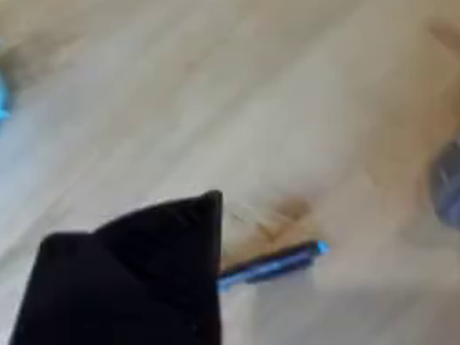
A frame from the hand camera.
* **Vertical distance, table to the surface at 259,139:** 0 mm
